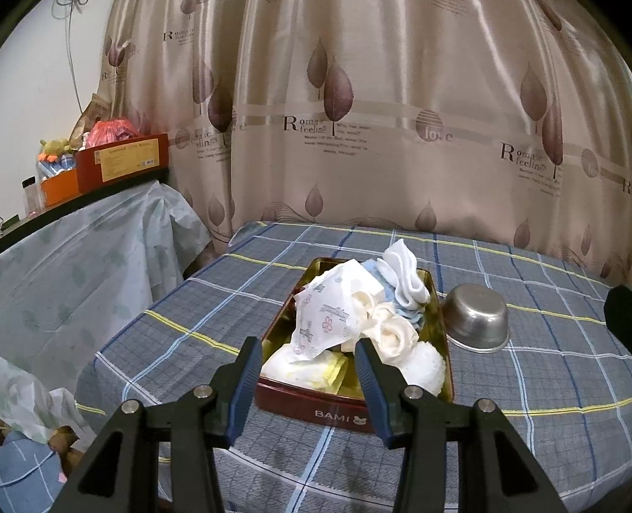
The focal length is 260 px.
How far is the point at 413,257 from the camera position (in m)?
0.290

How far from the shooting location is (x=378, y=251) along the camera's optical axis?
20.09 inches

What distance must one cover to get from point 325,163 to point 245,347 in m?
0.566

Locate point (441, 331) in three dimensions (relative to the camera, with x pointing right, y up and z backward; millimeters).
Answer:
(133, -77, -237)

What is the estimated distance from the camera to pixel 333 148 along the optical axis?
56.4 centimetres

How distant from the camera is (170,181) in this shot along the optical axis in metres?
0.790

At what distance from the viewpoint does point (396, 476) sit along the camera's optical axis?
5.27 inches

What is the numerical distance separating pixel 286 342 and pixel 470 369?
21.5 cm

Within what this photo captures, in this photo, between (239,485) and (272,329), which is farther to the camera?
(272,329)

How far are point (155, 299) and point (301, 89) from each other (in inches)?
30.18

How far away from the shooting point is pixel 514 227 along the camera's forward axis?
1.643ft

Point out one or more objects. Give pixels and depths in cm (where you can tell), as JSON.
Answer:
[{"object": "table", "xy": [539, 386]}, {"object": "light blue cloth", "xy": [411, 314]}, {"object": "red box", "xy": [121, 161], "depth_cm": 56.5}, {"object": "shelf", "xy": [64, 204]}]

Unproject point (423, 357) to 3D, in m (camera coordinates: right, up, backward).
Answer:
(0.097, -0.088, -0.199)

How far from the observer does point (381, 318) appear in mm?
232

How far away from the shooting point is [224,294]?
1.236ft

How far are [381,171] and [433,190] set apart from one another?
0.421ft

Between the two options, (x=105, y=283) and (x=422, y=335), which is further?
(x=105, y=283)

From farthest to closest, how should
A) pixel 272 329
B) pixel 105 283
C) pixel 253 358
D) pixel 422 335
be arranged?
pixel 105 283, pixel 422 335, pixel 272 329, pixel 253 358
